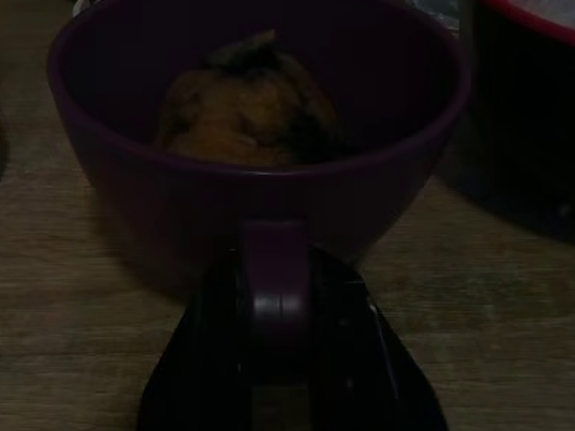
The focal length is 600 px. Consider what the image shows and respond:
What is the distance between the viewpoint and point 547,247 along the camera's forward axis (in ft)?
0.571

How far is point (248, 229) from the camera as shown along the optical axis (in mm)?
105

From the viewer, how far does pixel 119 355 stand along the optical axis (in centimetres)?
14.7

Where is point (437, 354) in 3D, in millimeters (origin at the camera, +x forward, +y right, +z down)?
(147, 36, 33)

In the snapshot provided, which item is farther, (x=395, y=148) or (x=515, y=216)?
(x=515, y=216)

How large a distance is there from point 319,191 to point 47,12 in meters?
0.265

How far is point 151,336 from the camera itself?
0.151 meters

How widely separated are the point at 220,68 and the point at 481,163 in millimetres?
96

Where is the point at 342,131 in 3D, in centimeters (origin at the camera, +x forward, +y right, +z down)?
(16.1, 1.4, -2.3)

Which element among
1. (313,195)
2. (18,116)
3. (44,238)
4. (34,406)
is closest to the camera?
(313,195)

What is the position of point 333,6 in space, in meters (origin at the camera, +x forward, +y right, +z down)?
(0.167, 0.013, -0.059)

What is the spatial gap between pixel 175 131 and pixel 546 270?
10.7 cm

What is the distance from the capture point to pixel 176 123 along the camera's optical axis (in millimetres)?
154

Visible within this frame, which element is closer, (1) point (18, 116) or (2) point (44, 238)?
(2) point (44, 238)

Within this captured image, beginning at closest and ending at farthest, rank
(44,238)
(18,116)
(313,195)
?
1. (313,195)
2. (44,238)
3. (18,116)

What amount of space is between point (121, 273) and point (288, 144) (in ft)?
0.203

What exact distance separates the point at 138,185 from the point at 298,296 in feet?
0.124

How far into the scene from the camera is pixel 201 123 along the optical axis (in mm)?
150

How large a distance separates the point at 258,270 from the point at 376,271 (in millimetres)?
77

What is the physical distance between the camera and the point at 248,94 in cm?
15.4

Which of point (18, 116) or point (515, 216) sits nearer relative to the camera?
point (515, 216)

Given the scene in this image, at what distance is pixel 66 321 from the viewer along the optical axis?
15.6cm

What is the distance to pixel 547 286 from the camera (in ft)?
0.534
